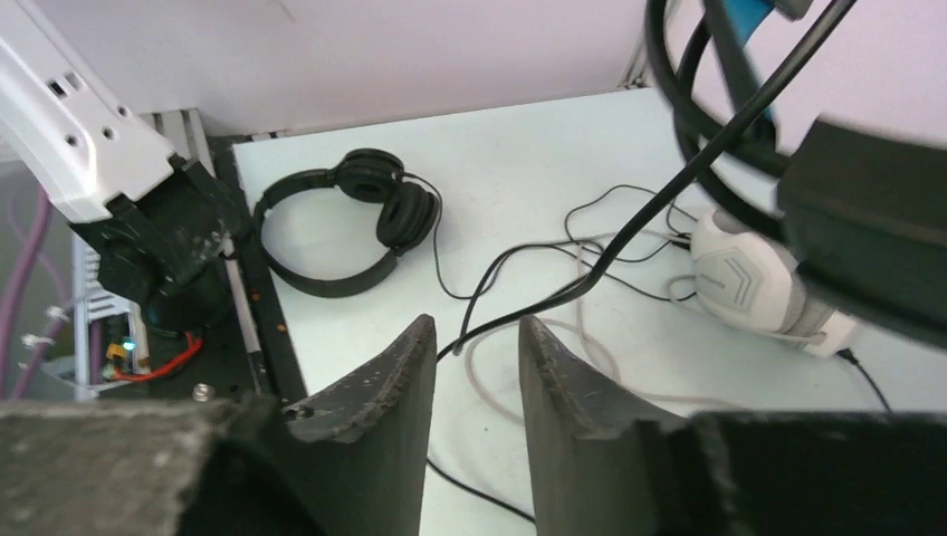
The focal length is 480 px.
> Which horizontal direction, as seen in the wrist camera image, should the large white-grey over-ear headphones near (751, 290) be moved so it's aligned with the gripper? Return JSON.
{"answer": "left"}
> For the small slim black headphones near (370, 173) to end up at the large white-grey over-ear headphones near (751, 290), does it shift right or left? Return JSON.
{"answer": "right"}
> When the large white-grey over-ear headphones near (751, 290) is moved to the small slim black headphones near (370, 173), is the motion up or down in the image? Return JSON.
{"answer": "up"}
